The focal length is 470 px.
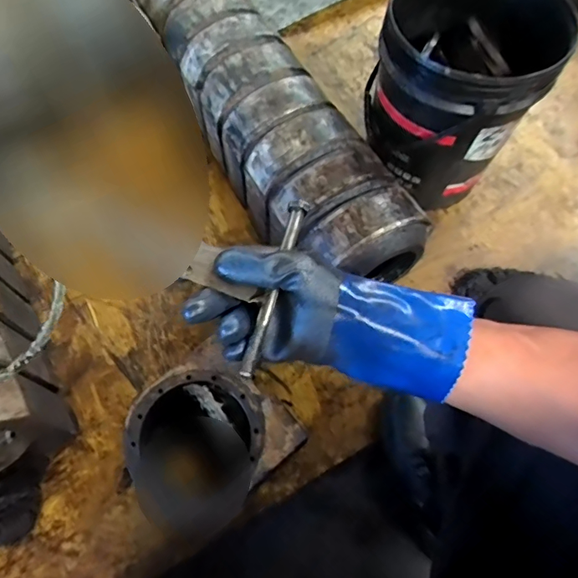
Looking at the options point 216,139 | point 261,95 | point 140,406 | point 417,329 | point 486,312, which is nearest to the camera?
point 417,329

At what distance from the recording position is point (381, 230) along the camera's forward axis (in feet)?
2.44

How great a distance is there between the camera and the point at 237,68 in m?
0.91

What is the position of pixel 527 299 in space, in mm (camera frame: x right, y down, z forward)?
(218, 9, 443)

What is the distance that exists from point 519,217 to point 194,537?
94.7 cm

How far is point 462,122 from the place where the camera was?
2.642 ft

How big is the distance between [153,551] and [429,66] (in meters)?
0.89

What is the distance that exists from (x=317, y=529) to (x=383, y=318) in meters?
0.57

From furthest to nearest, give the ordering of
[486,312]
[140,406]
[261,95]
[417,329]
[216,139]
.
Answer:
[216,139]
[261,95]
[140,406]
[486,312]
[417,329]

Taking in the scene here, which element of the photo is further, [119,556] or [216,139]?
[216,139]

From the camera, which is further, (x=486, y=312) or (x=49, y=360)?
(x=49, y=360)

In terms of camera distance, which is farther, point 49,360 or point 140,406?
point 49,360

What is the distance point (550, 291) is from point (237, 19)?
854mm

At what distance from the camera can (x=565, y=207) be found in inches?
44.70

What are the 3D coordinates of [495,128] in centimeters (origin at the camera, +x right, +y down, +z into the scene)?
(37.3, -29.1, 85.7)

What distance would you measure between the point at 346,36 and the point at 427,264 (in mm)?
777

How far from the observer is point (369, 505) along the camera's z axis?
0.81 m

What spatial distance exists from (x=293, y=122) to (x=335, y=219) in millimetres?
218

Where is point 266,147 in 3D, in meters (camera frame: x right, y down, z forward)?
(-0.041, -0.256, 0.841)

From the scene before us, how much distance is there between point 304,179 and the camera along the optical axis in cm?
80.6

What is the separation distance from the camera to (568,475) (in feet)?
1.36

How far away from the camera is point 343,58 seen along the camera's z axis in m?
1.32

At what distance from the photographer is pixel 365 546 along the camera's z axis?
2.562 ft
